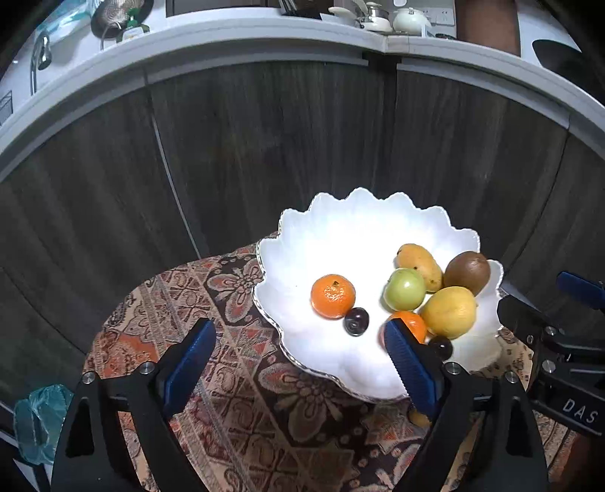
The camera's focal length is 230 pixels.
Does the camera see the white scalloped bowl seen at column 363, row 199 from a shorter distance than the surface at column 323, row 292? No
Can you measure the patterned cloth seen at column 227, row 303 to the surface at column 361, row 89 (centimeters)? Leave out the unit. 45.5
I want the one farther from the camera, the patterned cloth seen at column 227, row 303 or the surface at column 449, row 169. surface at column 449, row 169
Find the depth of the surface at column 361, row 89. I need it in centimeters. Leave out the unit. 36.7
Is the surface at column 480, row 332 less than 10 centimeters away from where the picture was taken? No
